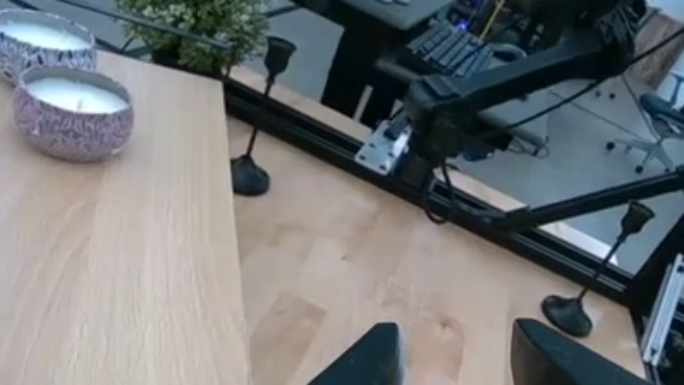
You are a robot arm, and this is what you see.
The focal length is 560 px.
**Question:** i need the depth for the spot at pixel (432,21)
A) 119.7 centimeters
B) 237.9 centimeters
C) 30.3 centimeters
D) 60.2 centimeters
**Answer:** A) 119.7 centimeters

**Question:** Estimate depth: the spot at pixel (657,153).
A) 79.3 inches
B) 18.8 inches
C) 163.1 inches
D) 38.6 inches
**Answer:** C) 163.1 inches

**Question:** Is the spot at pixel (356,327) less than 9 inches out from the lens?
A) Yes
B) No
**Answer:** B) No

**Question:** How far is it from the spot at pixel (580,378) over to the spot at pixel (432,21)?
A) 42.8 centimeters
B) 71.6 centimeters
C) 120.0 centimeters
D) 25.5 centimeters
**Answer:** C) 120.0 centimeters

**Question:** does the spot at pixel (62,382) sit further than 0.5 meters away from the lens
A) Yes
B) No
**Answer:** B) No

